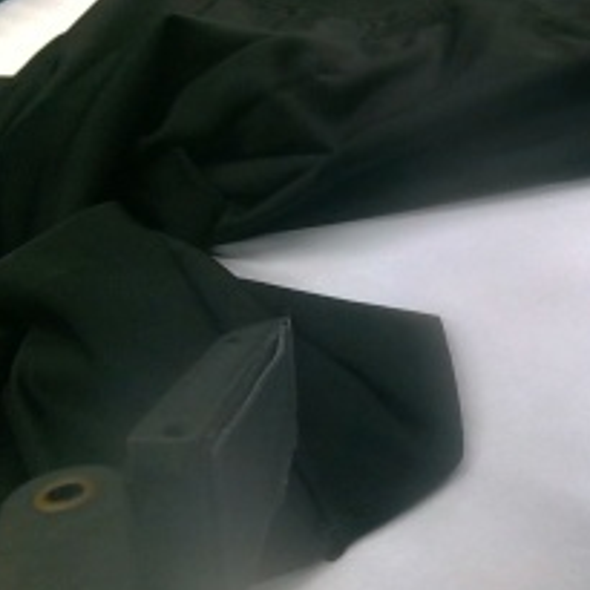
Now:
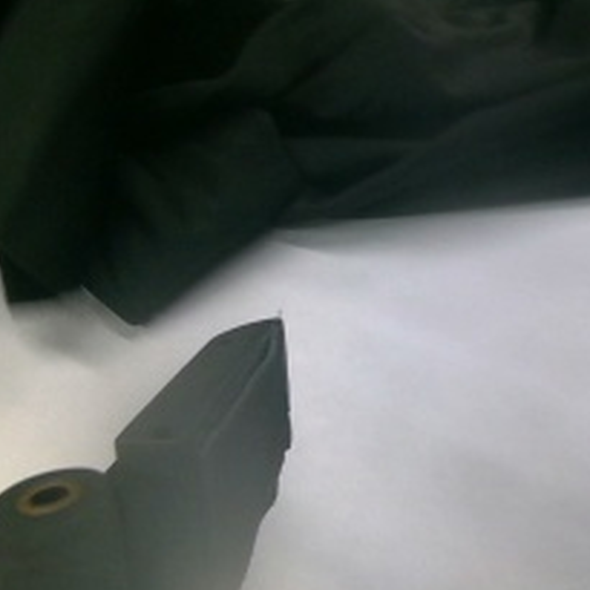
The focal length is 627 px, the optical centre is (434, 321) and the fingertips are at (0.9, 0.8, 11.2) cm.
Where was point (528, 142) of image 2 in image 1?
[429, 150]
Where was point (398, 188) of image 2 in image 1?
[308, 198]
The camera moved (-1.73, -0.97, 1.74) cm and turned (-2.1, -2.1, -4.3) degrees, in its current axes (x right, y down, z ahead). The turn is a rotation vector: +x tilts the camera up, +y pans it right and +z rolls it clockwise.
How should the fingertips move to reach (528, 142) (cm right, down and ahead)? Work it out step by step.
In image 1: (429, 150)
Lens distortion: small
Corrected for the turn = (429, 150) rotated by (2.1, 2.1, 4.3) degrees = (466, 126)
Disparity in x = 466 − 528 = -62 px
Pixels from centre = 466 − 434 = 32 px
Depth = (focal length × move right − pixels from centre × move ahead) / disparity = (627 × (-1.73) − 32 × 1.74) / (-62) = (-1084.71 − 55.68) / (-62) = -1140.39 / (-62) = 18.4 cm
Right of the camera = (x − centre x) × depth / focal length = (528 − 434) × 18.4 / 627 = 2.8 cm
Down from the camera = (y − centre y) × depth / focal length = (142 − 321) × 18.4 / 627 = -5.3 cm
From the fingertips = (right, down, depth) − fingertips = (2.8, -5.3, 18.4) − (0.9, 0.8, 11.2) = (1.9, -6.1, 7.2) cm
Between the fingers? no
